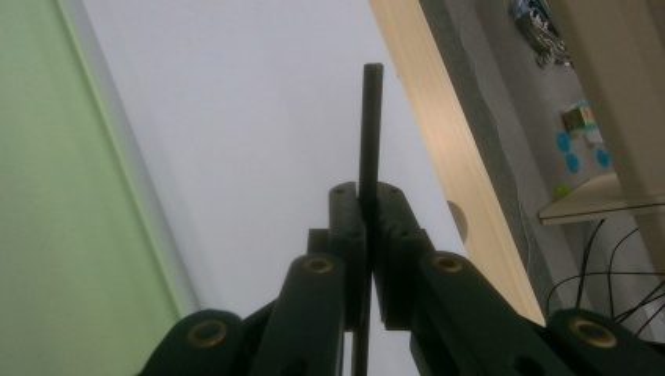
Q1. What's the depth of the thin black stick near x=372, y=124 in this frame? Use cm.
A1. 9.3

Q2. What is the depth value of point x=468, y=166? Use cm.
A2. 36.5

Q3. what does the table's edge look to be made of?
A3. light wood or wood laminate

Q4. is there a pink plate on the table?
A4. no, there isn't one

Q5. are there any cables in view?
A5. yes, there are some dark cables hanging down on the right side.

Q6. In three-dimensional space, how far apart are point x=468, y=166 and the thin black stick near x=372, y=124? Use cm.
A6. 30.4

